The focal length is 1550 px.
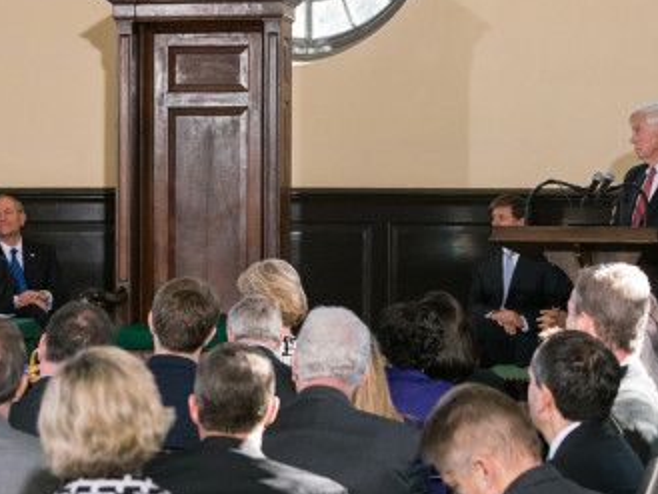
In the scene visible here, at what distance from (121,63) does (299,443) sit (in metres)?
4.32

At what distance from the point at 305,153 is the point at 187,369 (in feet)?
14.4

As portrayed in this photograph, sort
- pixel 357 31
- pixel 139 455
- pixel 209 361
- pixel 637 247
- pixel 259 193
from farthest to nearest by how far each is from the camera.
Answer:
pixel 357 31 > pixel 259 193 > pixel 637 247 > pixel 209 361 > pixel 139 455

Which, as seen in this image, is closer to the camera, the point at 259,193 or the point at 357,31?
the point at 259,193

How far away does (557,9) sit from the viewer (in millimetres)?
8644

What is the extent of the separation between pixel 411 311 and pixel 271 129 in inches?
122

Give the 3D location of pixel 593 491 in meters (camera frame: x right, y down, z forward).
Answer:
(0.51, 0.47, 3.03)

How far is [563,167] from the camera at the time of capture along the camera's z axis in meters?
8.64

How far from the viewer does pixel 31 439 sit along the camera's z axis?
3358mm

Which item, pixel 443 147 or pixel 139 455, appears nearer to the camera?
pixel 139 455

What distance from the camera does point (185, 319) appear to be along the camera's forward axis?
4.69 meters

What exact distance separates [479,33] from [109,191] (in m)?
2.28

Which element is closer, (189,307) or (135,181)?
(189,307)

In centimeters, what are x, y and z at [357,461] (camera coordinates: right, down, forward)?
(6, 49, 357)

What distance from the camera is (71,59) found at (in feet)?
29.5

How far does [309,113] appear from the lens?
8.88 metres

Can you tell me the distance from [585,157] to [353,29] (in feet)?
5.01

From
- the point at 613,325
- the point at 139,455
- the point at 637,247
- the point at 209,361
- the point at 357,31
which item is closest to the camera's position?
the point at 139,455

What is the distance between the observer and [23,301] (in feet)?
25.6

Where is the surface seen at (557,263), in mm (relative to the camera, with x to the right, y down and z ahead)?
(1175, 84, 8105)

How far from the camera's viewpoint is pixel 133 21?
7.56 metres

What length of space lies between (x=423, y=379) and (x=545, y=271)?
3.55 metres

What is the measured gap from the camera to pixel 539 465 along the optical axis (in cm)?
280
